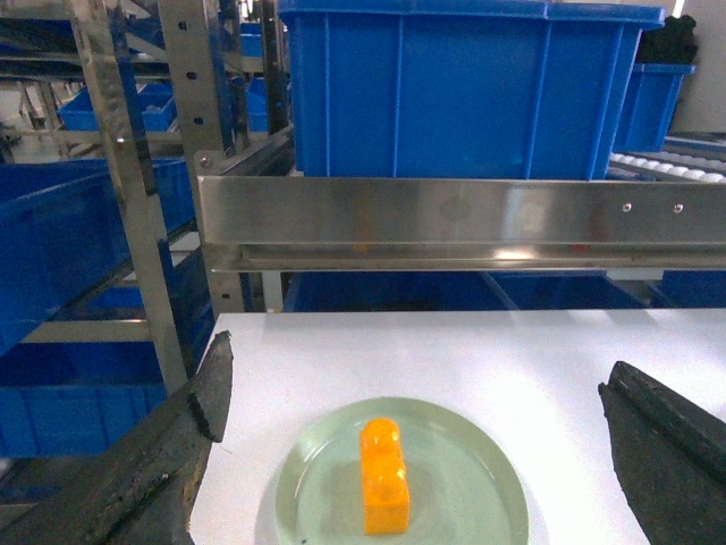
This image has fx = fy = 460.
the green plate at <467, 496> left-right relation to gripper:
right
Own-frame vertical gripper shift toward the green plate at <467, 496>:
down
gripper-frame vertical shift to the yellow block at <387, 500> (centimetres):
21 down
